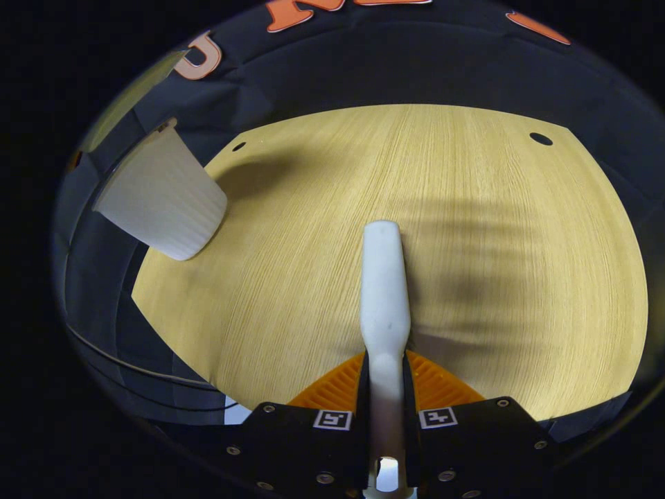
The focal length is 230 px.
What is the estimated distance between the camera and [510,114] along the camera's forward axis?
0.235m

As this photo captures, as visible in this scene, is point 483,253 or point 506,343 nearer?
point 506,343

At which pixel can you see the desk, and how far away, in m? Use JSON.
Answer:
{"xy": [486, 229], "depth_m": 0.161}

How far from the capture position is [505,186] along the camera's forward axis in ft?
0.569

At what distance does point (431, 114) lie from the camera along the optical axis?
28.8 cm

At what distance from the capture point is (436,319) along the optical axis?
144 mm

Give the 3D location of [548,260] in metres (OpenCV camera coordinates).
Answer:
(0.182, 0.010, 0.122)

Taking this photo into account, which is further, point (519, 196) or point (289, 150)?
point (289, 150)

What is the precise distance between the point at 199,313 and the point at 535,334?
0.345m

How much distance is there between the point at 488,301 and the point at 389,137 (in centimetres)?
27.3

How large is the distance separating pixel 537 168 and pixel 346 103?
403 millimetres

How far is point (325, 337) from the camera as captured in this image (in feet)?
0.544

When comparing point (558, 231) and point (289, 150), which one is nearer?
point (558, 231)

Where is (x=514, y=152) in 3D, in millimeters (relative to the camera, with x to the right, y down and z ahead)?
(227, -151, 191)

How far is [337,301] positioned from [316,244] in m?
0.068

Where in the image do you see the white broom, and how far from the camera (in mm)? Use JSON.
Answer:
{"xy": [384, 278], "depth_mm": 147}

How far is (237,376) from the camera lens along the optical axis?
0.174m

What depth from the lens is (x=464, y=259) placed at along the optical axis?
156 millimetres

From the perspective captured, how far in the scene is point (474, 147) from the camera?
0.706 ft
